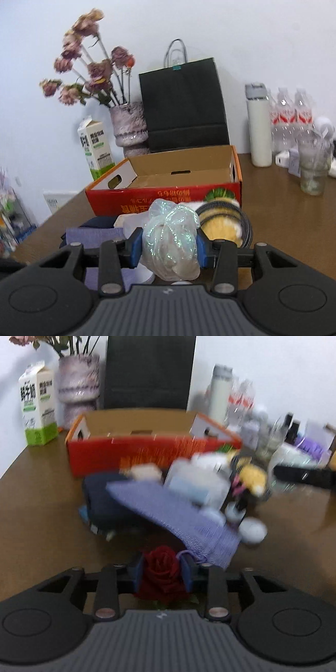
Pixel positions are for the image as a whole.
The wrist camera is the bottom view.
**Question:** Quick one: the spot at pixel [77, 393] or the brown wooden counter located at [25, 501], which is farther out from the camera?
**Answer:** When the brown wooden counter located at [25, 501] and the spot at pixel [77, 393] are compared by camera distance, the farther is the spot at pixel [77, 393].

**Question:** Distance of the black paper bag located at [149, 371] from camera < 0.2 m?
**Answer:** Nope.

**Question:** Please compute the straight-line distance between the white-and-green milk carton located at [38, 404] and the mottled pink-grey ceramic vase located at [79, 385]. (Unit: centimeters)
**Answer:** The Euclidean distance from the white-and-green milk carton located at [38, 404] to the mottled pink-grey ceramic vase located at [79, 385] measures 12.9 cm.

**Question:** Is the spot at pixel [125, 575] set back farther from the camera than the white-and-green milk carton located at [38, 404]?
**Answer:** Nope.

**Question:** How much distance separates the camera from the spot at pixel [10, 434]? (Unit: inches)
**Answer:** The camera sees the spot at pixel [10, 434] at a depth of 20.5 in.

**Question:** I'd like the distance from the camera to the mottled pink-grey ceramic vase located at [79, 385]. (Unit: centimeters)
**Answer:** Looking through the camera, the mottled pink-grey ceramic vase located at [79, 385] is about 41.6 cm away.

